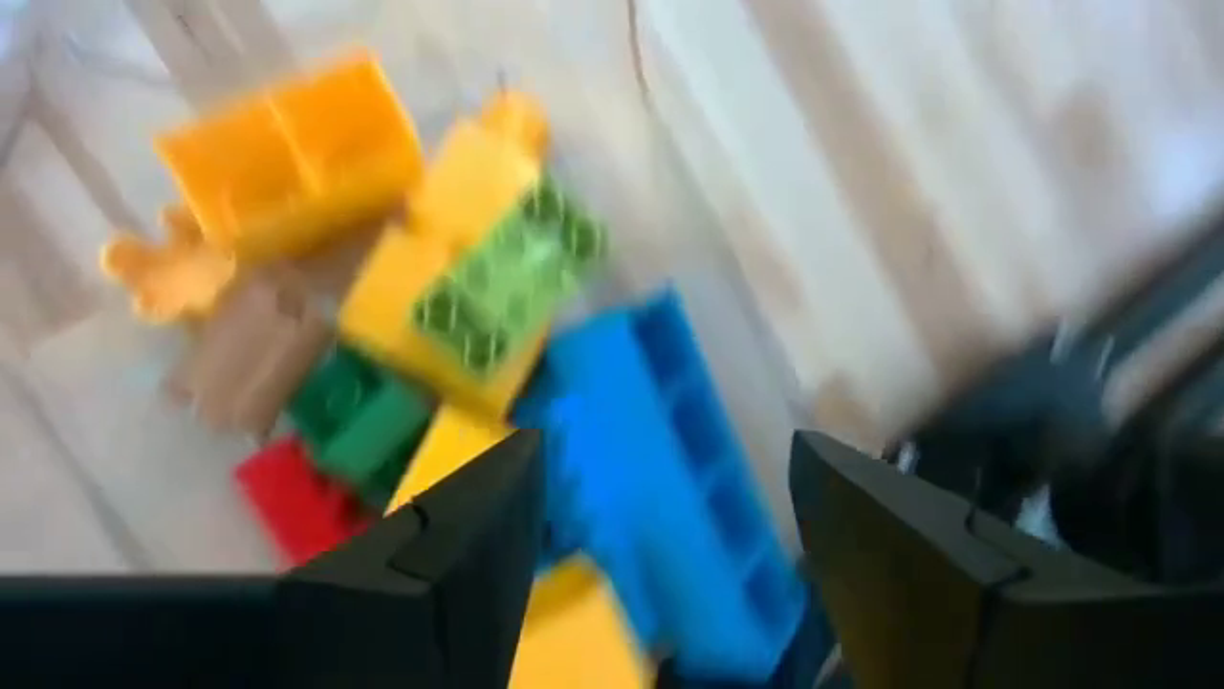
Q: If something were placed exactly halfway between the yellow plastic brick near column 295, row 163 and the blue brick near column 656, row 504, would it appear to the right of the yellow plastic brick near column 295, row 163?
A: yes
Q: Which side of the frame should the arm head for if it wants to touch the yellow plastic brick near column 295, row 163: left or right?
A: left
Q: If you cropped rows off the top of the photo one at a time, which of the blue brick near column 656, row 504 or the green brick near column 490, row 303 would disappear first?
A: the green brick
